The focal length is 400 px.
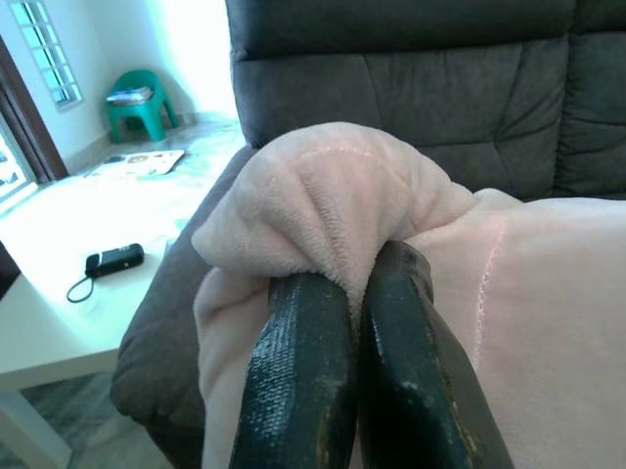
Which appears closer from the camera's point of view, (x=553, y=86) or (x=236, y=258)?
(x=236, y=258)

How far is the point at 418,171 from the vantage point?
0.362 feet

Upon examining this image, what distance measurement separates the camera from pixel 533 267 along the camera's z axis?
10.1 centimetres

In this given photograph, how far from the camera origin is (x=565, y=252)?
101 mm

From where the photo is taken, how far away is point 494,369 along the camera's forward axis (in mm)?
90

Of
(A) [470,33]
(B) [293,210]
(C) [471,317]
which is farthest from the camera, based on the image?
(A) [470,33]

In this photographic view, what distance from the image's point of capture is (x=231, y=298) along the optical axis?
106 millimetres

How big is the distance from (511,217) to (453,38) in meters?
0.793

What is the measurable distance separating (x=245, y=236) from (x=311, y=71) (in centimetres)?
78.1

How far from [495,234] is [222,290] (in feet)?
0.255

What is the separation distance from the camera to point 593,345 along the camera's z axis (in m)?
0.087

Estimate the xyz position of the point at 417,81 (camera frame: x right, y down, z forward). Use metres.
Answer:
(0.206, -0.301, 0.788)

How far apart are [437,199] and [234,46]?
830 millimetres

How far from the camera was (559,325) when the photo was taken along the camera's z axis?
0.092 metres

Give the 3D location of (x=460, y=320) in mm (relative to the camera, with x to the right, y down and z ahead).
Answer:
(36, 22, 97)

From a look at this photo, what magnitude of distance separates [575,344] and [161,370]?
1.197 ft

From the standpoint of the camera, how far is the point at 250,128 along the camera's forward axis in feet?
2.750

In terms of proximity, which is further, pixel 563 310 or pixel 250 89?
pixel 250 89

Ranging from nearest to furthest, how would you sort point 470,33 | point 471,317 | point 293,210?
point 293,210 → point 471,317 → point 470,33

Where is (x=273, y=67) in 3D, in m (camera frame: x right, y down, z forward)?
(-0.083, -0.332, 0.798)

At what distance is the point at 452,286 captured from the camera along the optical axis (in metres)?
0.101

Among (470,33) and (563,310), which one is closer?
(563,310)

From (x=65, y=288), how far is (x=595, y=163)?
1.177 m
